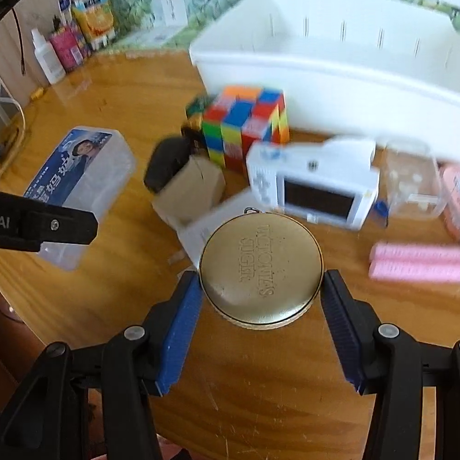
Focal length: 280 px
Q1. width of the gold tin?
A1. Roughly 0.050 m

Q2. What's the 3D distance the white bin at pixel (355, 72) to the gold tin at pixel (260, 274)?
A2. Roughly 0.167 m

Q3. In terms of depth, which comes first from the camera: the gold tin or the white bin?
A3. The gold tin

